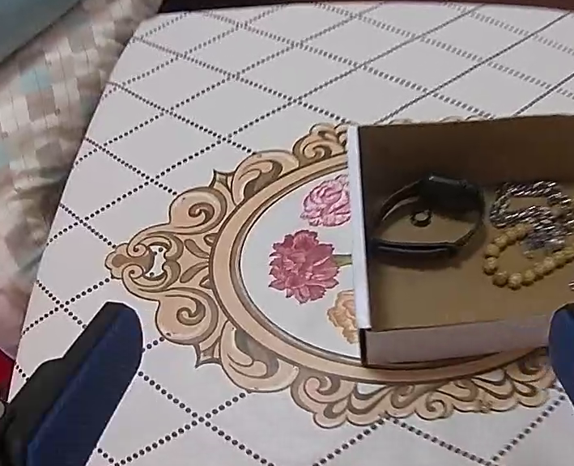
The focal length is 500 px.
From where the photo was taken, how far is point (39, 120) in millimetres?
397

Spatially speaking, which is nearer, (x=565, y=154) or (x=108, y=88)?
(x=565, y=154)

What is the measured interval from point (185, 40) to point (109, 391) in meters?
0.396

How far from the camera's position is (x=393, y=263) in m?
0.298

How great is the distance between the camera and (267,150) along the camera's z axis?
13.97 inches

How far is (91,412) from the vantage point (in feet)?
0.295

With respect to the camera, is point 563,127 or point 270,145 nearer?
point 563,127

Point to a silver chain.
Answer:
[533,210]

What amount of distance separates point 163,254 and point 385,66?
227 mm

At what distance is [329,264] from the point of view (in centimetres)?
30.8

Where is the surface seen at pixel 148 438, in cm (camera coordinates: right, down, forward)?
(-8.3, 12.3, 26.9)

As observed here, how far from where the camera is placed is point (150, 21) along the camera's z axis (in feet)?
1.487

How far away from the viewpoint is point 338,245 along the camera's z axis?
0.313 meters

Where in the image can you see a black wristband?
[427,222]

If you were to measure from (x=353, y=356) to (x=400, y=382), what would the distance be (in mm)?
31

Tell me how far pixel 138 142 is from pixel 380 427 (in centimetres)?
27.2

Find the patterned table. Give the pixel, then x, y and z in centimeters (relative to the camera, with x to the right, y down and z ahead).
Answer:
[338, 460], at (2.5, 12.6, 25.2)

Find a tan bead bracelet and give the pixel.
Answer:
(509, 268)

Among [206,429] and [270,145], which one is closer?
[206,429]

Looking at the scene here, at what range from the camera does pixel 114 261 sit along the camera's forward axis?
328 mm

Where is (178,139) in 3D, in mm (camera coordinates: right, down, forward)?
(-84, -70, 372)
